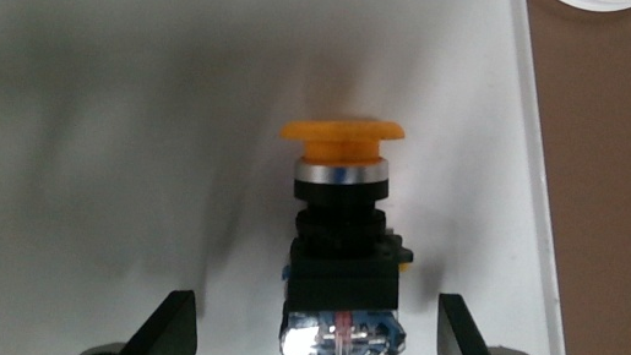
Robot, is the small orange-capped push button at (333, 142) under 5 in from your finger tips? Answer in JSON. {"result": true}
